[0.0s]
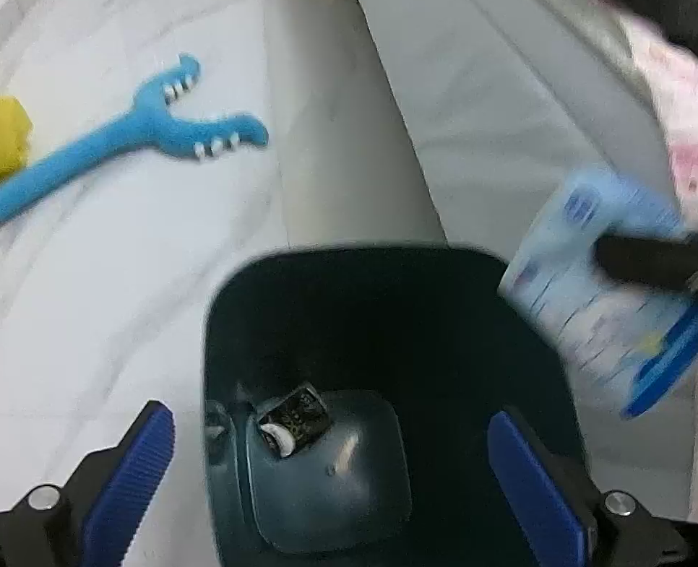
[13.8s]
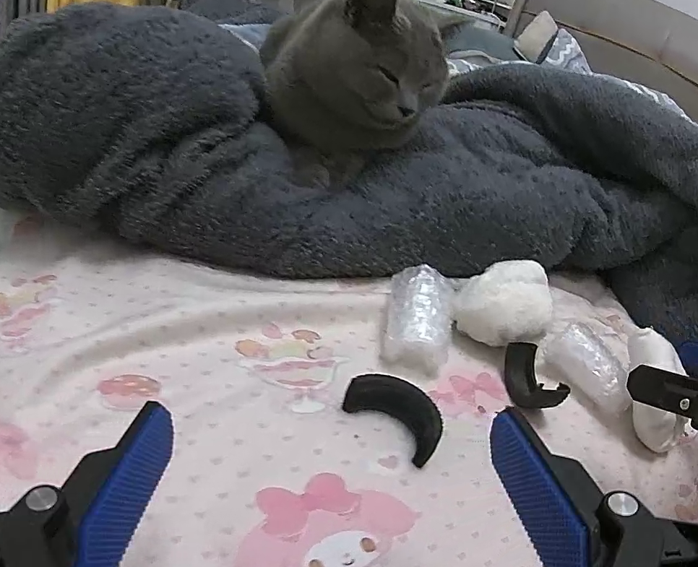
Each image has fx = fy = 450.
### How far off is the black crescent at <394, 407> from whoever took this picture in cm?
approximately 20.7 centimeters

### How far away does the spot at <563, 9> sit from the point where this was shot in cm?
approximately 155.3 centimeters

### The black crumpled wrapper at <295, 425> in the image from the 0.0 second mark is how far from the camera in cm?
approximately 46.4 centimeters

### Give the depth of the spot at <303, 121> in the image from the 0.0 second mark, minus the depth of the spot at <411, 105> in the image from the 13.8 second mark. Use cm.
45.4 centimeters

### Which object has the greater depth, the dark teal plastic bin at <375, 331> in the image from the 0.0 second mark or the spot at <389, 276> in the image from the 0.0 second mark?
the dark teal plastic bin at <375, 331> in the image from the 0.0 second mark

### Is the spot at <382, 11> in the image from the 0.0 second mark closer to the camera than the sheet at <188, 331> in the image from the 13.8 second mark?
no

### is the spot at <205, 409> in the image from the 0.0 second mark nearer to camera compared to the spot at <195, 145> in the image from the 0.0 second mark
yes

